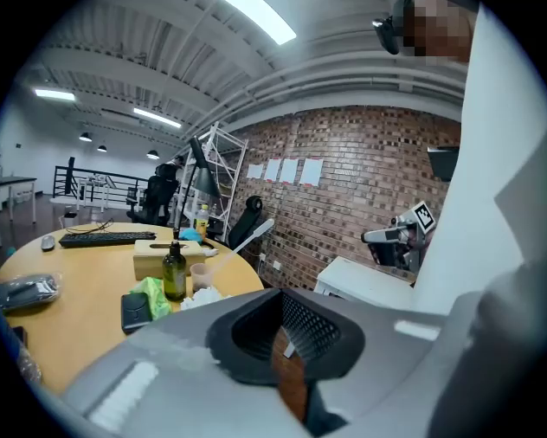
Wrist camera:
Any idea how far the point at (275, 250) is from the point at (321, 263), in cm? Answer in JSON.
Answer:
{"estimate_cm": 57}
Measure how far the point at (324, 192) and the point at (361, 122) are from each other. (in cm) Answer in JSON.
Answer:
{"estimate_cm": 87}
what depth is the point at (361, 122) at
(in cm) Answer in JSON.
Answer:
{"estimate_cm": 103}
